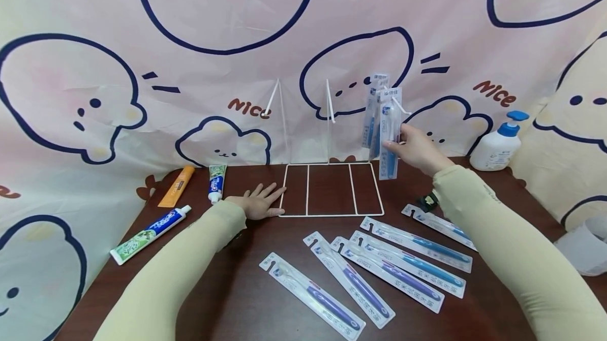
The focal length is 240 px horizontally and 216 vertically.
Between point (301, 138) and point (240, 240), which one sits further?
point (301, 138)

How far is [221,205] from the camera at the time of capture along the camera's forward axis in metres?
0.471

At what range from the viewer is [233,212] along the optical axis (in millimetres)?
465

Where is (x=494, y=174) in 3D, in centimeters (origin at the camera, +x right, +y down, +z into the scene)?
(52.2, 1.3, 64.2)

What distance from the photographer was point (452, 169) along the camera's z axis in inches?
14.85

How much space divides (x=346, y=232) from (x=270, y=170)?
0.319 m

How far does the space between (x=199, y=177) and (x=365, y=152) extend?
0.485 m

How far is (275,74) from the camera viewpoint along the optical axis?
1.787ft

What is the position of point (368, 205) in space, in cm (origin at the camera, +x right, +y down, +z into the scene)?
(16.1, 9.6, 59.6)

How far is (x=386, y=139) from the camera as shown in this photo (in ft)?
1.625

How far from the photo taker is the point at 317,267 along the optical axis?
0.491 m

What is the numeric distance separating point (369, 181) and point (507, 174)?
38.3 centimetres

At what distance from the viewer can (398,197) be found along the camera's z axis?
605 millimetres

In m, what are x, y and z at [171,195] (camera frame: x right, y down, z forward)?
(-0.347, 0.074, 0.654)

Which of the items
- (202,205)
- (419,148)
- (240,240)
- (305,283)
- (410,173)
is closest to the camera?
(419,148)

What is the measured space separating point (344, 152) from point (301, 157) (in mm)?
133

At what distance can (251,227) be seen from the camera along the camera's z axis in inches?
22.66

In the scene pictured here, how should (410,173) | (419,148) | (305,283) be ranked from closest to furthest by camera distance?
(419,148) → (305,283) → (410,173)

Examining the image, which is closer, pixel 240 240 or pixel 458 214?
pixel 458 214

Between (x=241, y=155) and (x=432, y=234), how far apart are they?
0.542 meters

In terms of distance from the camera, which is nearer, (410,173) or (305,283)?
(305,283)

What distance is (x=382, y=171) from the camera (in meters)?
0.542

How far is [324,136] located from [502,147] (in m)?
0.462
